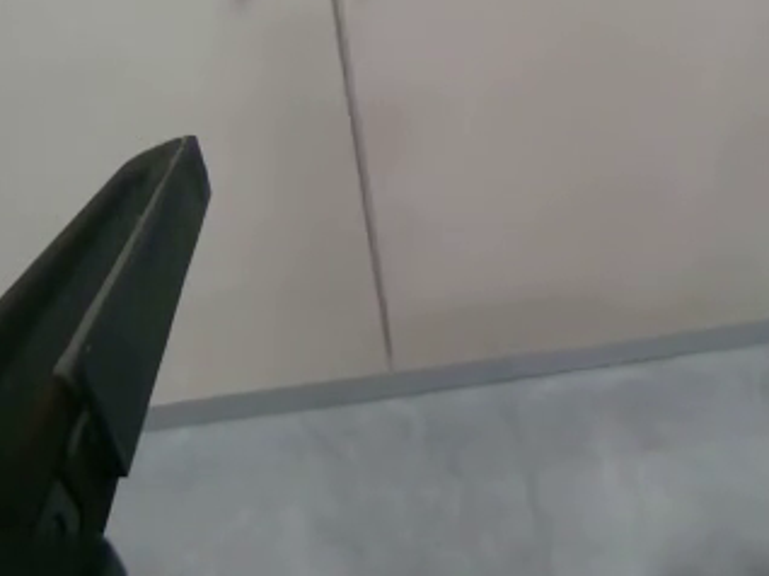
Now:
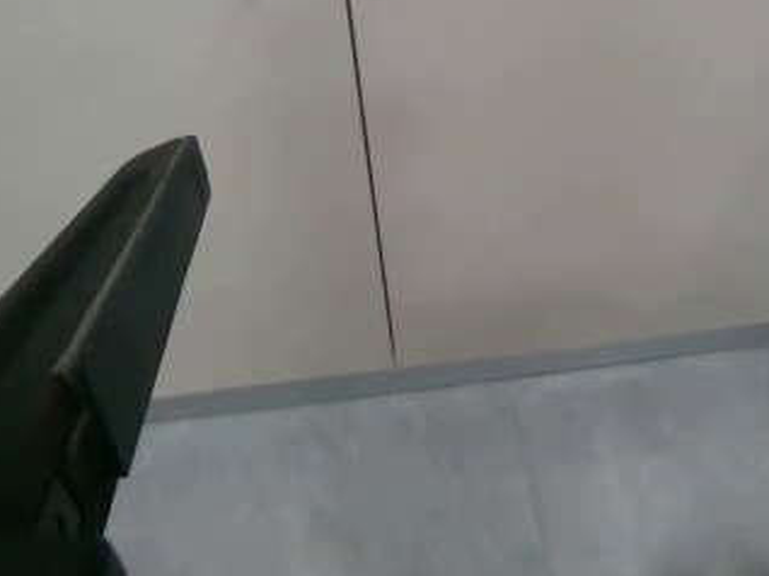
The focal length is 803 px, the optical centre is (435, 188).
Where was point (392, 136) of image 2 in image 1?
[385, 142]
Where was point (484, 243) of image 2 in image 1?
[478, 246]
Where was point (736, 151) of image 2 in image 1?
[726, 150]
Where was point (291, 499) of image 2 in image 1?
[291, 505]
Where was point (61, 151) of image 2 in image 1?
[55, 162]
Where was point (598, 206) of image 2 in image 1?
[591, 208]
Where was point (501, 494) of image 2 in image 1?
[500, 496]
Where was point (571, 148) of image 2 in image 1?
[563, 151]
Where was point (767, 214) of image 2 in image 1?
[759, 212]
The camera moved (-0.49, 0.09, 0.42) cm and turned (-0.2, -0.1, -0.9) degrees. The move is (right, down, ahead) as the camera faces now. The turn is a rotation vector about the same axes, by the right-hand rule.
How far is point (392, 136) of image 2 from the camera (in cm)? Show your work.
Same point in image 1: (385, 142)
Lens distortion: small
With the camera's turn undone = (385, 142) rotated by (0.2, 0.1, 0.9) degrees = (387, 138)
Shift in x = 387 − 392 = -5 px, too small to triangulate
Depth by eye ≈ 58.9 cm
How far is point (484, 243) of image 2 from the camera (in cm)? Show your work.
Same point in image 1: (478, 246)
Lens distortion: small
With the camera's turn undone = (478, 246) rotated by (0.2, 0.1, 0.9) degrees = (479, 244)
Shift in x = 479 − 484 = -5 px, too small to triangulate
Depth by eye ≈ 67.6 cm
